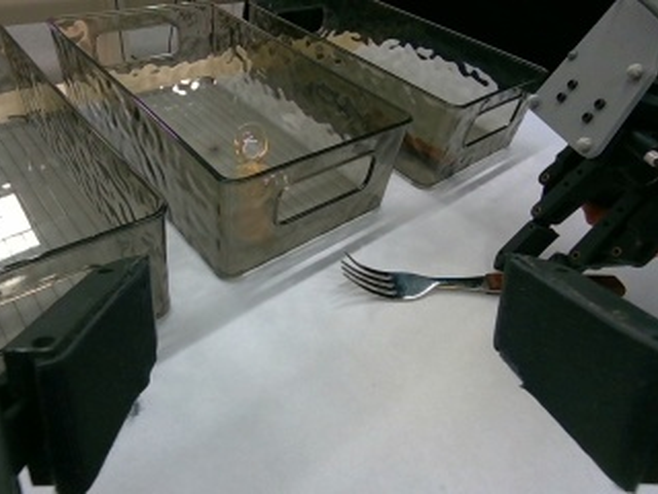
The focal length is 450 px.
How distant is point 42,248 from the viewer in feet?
0.857

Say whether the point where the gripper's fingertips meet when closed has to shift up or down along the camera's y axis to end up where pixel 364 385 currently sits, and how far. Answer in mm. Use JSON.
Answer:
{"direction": "down", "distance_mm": 66}

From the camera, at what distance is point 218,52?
440 millimetres

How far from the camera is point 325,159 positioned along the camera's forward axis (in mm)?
260

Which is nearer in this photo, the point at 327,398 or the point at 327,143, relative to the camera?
the point at 327,398

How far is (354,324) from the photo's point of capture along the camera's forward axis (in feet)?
0.880

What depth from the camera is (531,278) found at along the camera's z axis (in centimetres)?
9.1

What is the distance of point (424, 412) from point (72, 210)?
0.255 meters

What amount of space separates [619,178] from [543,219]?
0.050 meters

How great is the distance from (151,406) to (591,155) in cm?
25.1

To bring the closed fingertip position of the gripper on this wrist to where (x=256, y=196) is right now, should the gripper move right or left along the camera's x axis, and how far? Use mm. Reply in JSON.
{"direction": "left", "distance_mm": 39}

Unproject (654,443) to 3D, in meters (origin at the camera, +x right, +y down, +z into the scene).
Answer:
(0.048, 0.029, 0.070)

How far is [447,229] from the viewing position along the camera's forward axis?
35.1cm

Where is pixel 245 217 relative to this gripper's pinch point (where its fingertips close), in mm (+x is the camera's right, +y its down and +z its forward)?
(-46, -24, 129)

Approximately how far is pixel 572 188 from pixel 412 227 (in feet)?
0.354

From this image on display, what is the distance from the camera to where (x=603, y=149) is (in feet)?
0.760

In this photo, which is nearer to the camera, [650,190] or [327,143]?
[650,190]

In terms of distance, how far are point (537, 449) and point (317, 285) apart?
14.6cm

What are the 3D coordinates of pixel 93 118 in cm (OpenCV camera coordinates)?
(-18.8, -10.3, 34.1)

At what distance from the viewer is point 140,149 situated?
0.287m

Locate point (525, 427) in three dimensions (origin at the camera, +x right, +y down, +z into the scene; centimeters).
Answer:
(10.1, 9.3, 23.9)

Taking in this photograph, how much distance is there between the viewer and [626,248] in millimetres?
253

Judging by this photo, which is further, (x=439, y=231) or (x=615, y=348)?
(x=439, y=231)

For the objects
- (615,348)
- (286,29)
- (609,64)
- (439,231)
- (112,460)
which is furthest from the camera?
(286,29)

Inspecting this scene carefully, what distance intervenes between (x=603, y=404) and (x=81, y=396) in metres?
0.083

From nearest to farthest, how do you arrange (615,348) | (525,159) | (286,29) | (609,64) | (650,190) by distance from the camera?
(615,348), (609,64), (650,190), (286,29), (525,159)

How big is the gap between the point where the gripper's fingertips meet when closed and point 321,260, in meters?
0.188
